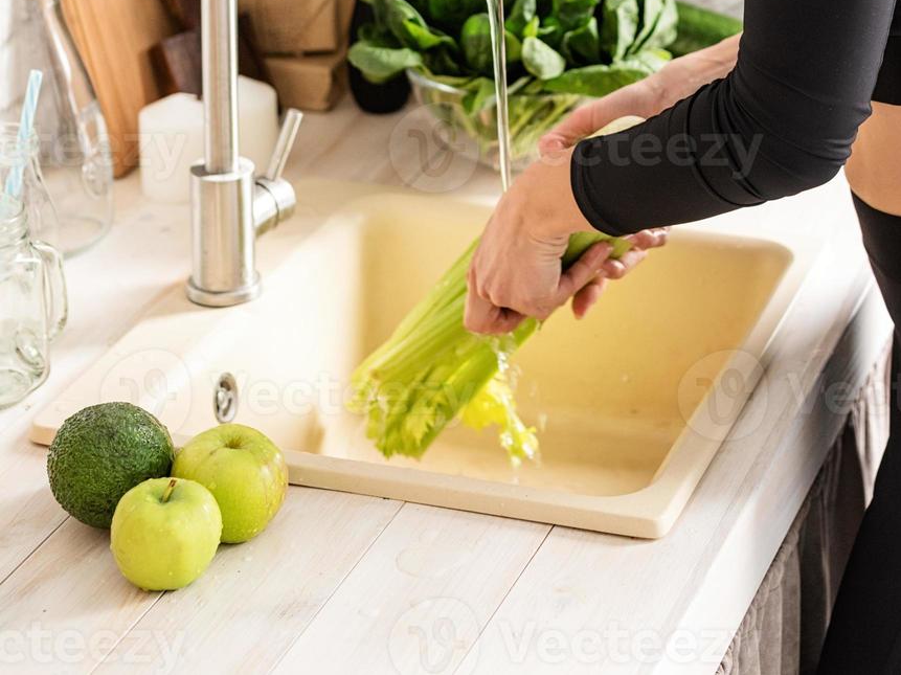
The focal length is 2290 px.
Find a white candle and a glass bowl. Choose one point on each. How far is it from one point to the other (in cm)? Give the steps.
White candle: at (187, 137), depth ≈ 217.7 cm
Glass bowl: at (480, 116), depth ≈ 217.8 cm
Gap across the image ≈ 27.9 cm
Depth gap = 217.8 − 217.7 = 0.1 cm
Total distance = √(gap across the image² + depth gap²) = √(27.9² + 0.1²) = 27.9 cm
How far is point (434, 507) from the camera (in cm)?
175.0
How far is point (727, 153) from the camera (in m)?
1.627
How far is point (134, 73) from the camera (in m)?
2.254
